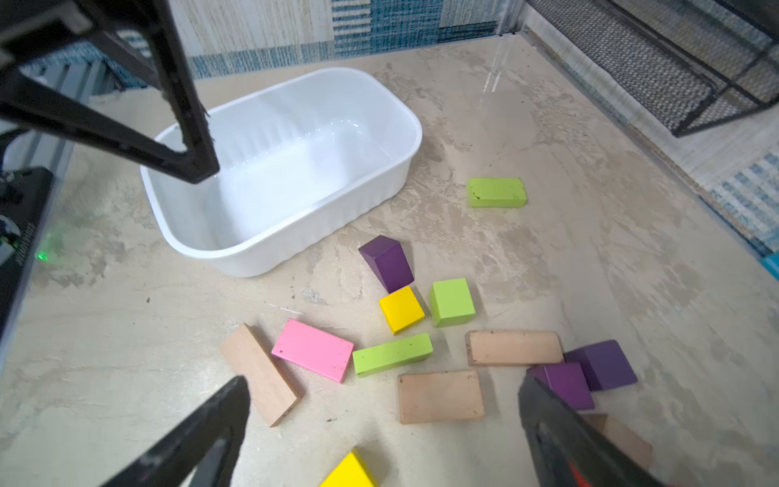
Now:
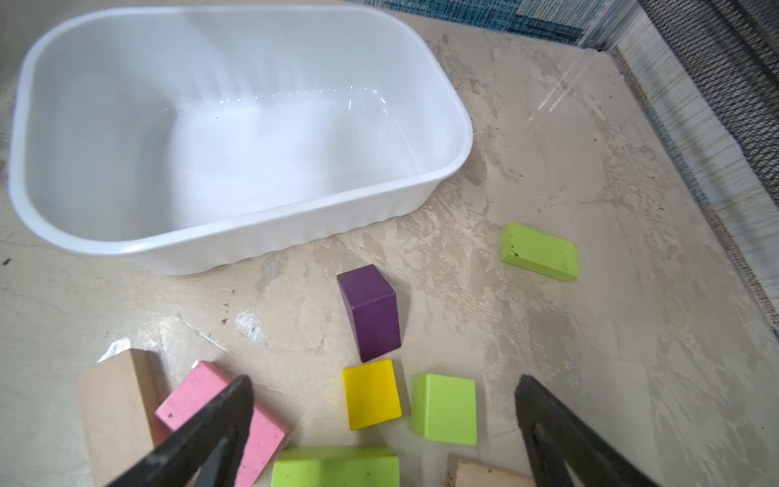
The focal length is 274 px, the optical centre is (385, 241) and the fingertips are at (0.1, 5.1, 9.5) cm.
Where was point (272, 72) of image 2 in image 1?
[275, 131]
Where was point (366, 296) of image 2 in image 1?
[381, 249]
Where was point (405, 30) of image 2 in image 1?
[357, 73]
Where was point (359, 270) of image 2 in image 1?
[372, 240]
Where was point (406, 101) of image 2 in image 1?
[371, 119]
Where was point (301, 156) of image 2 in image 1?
[310, 179]
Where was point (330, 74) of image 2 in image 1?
[314, 119]
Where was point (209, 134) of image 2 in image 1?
[245, 185]
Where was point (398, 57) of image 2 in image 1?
[356, 92]
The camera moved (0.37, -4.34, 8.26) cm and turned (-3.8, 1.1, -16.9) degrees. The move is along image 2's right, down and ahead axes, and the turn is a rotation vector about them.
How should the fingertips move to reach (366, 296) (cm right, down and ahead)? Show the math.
Match in image 1: (381, 249)
Lens distortion: small
Without the rotation = (381, 249) rotated by (3.8, -1.1, 16.9) degrees = (376, 229)
Shift in y = 229 - 296 = -67 px
Pixels from centre = 229 - 241 = -12 px
Depth = (focal length * move down - pixels from centre * move ahead) / shift = (274 * (-4.34) - (-12) * 8.26) / (-67) = (-1189.16 - (-99.12)) / (-67) = -1090.04 / (-67) = 16.3 cm
Right of the camera: about -1.1 cm
Down from the camera: about 3.0 cm
From the fingertips = (right, down, depth) - fingertips = (-1.1, 3.0, 16.3) - (0.1, 5.1, 9.5) = (-1.2, -2.1, 6.8) cm
Between the fingers? no
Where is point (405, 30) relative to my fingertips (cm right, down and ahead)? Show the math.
Match in image 1: (357, 73)
Lens distortion: small, but non-square pixels can throw off triangulation
Depth: about 21.9 cm
Right of the camera: about 1.7 cm
Down from the camera: about -15.8 cm
From the fingertips = (right, down, depth) - fingertips = (1.7, -15.8, 21.9) - (0.1, 5.1, 9.5) = (1.6, -20.9, 12.4) cm
Between the fingers? no
